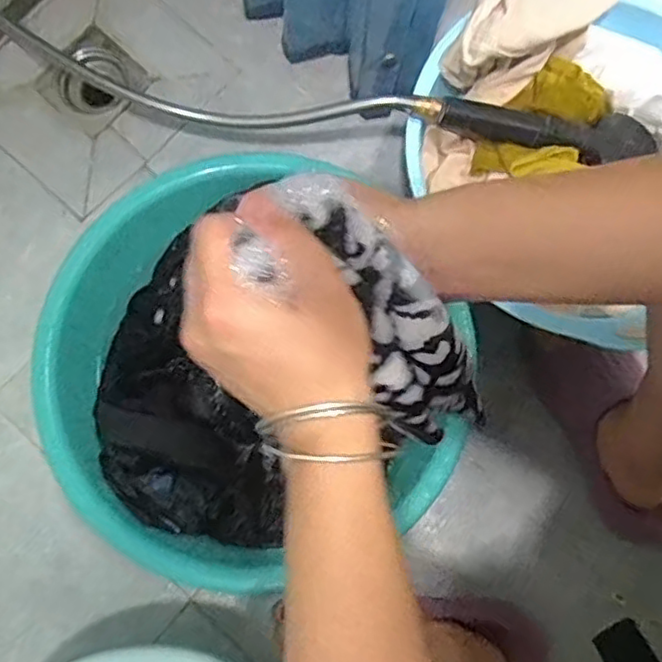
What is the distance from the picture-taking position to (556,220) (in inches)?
11.06

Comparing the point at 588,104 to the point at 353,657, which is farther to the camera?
the point at 588,104

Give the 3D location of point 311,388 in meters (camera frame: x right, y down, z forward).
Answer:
(-0.008, 0.024, 0.278)

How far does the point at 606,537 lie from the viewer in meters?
0.695

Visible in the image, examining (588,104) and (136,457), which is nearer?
(136,457)

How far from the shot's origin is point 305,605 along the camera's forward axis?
255mm

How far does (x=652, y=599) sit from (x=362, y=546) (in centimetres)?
55.9

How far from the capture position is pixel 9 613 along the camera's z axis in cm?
65.9

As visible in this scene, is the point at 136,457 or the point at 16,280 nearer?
the point at 136,457

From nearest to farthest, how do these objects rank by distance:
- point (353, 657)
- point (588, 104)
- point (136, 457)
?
point (353, 657)
point (136, 457)
point (588, 104)

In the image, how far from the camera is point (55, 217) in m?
0.743

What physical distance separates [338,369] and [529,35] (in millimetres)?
456

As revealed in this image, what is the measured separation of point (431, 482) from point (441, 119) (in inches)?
13.17

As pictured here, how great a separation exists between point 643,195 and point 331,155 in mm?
525

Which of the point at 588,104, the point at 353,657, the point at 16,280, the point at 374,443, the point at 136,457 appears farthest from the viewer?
the point at 16,280

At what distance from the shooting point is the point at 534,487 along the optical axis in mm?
694

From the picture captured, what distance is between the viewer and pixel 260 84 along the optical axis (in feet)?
2.545

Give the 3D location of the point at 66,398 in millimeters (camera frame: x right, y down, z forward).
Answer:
(-233, 59, 579)

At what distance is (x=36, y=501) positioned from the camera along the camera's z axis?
0.689 metres

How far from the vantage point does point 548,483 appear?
2.285 feet

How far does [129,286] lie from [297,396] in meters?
0.397

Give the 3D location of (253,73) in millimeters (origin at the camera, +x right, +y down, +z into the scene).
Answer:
(-92, -304, 778)

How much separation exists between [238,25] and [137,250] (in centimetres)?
33.7
